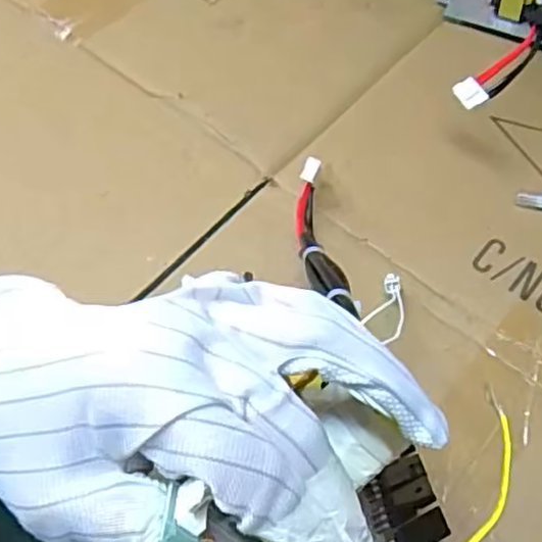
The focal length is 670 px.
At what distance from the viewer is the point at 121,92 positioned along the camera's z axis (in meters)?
0.48

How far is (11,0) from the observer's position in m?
0.55

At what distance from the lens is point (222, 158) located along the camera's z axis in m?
0.44

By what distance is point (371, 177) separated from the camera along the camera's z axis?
0.42 metres

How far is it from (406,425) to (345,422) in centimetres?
3.1

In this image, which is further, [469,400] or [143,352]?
[469,400]

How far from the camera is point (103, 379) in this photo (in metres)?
0.18

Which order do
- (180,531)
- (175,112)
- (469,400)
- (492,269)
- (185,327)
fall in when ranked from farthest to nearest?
1. (175,112)
2. (492,269)
3. (469,400)
4. (185,327)
5. (180,531)

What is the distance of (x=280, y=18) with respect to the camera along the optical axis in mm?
502

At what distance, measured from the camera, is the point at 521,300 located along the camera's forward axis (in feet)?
1.21

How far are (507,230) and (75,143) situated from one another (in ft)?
0.94

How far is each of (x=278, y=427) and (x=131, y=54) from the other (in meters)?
0.38

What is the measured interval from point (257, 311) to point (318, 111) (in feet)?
0.89

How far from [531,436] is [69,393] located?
244 mm

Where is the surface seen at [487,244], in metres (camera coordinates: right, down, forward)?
(0.131, -0.016, 0.389)

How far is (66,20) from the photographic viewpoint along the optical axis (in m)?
0.52

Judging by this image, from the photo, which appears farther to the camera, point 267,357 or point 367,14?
point 367,14

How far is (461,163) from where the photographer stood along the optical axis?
42.0 centimetres

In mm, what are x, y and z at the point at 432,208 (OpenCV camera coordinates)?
(100, -38, 405)

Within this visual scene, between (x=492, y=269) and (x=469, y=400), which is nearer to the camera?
(x=469, y=400)

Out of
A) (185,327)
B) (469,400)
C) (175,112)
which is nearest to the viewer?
(185,327)

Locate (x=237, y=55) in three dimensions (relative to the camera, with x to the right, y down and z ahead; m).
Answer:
(-0.021, -0.151, 0.488)

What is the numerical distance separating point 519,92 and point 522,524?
0.29 m
